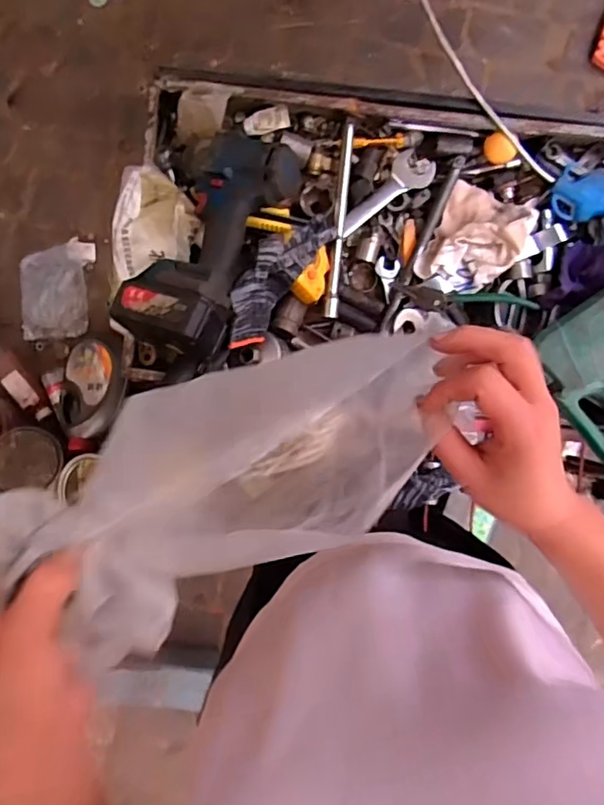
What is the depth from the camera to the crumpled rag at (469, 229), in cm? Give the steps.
Edge pixels: (492, 194), (443, 291)
True size parallel to the image plane ≈ 12.9 cm
Apparent size = √((492 - 443)² + (291 - 194)²) = 109 px
Focal length ≈ 570 px
Depth = focal length × true size / apparent size = 570 × 12.9 / 109 = 67.5 cm
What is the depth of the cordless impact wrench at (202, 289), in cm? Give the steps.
Edge pixels: (284, 145), (165, 382)
True size parallel to the image plane ≈ 28.9 cm
Apparent size = √((284 - 165)² + (382 - 145)²) = 265 px
Depth = focal length × true size / apparent size = 570 × 28.9 / 265 = 62.2 cm
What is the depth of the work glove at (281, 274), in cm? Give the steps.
Edge pixels: (324, 216), (230, 349)
True size parallel to the image plane ≈ 18.0 cm
Apparent size = √((324 - 230)² + (349 - 216)²) = 163 px
Depth = focal length × true size / apparent size = 570 × 18.0 / 163 = 62.9 cm
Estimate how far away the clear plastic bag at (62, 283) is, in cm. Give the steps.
Edge pixels: (57, 245), (57, 341)
True size parallel to the image plane ≈ 22.7 cm
Apparent size = 341 - 245 = 96 px
Depth = focal length × true size / apparent size = 570 × 22.7 / 96 = 134.8 cm
